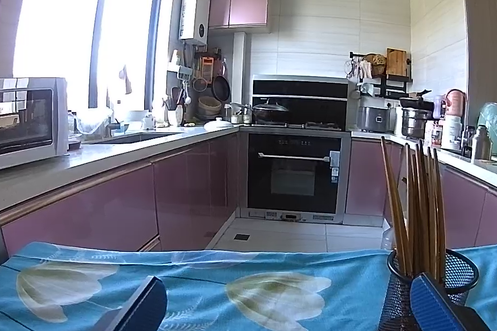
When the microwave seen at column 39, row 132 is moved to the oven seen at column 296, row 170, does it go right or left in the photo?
right
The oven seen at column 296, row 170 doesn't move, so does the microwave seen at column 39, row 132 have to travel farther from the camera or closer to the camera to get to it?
farther
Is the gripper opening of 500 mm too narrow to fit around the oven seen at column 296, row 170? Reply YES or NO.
YES
